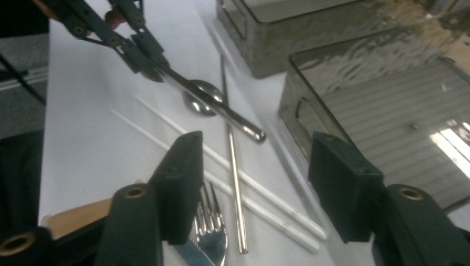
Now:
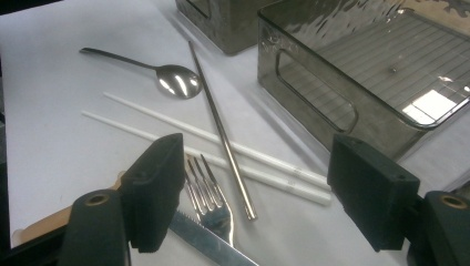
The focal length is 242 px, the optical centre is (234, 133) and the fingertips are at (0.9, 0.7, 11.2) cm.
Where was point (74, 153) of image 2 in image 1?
[101, 151]
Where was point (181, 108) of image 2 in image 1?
[201, 125]
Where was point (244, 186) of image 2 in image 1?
[242, 217]
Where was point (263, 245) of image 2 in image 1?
out of view
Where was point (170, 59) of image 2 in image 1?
[200, 71]
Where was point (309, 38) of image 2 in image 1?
[337, 78]
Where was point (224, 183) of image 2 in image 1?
[226, 209]
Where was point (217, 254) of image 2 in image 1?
out of view
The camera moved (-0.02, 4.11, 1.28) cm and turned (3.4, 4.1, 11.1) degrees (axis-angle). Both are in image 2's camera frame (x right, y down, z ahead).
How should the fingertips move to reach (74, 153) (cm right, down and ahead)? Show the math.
Same point in image 1: (101, 151)
Lens distortion: small
With the camera's turn undone = (101, 151) rotated by (-3.4, -4.1, -11.1) degrees = (84, 195)
Shift in y = 195 - 153 = 42 px
Pixels from centre = 195 - 133 = 62 px
Depth = (focal length * move down - pixels from centre * move ahead) / shift = (242 * 4.11 - 62 * 1.28) / 42 = (994.62 - 79.36) / 42 = 915.26 / 42 = 21.8 cm
Right of the camera: about -14.6 cm
Down from the camera: about 1.9 cm
Offset = (right, down, depth) - fingertips = (-14.6, 1.9, 21.8) - (0.9, 0.7, 11.2) = (-15.5, 1.2, 10.6) cm
Is that point where the fingertips would close? no
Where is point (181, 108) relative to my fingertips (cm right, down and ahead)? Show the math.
Same point in image 1: (201, 125)
Lens distortion: small
With the camera's turn undone = (201, 125) rotated by (-3.4, -4.1, -11.1) degrees = (184, 148)
Shift in y = 148 - 108 = 40 px
Pixels from centre = 148 - 133 = 15 px
Depth = (focal length * move down - pixels from centre * move ahead) / shift = (242 * 4.11 - 15 * 1.28) / 40 = (994.62 - 19.2) / 40 = 975.42 / 40 = 24.4 cm
Right of the camera = (x - centre x) * depth / focal length = (181 - 234) * 24.4 / 242 = -5.3 cm
Down from the camera = (y - centre y) * depth / focal length = (108 - 133) * 24.4 / 242 = -2.5 cm
Offset = (right, down, depth) - fingertips = (-5.3, -2.5, 24.4) - (0.9, 0.7, 11.2) = (-6.2, -3.2, 13.2) cm
Is that point where the fingertips would close? no
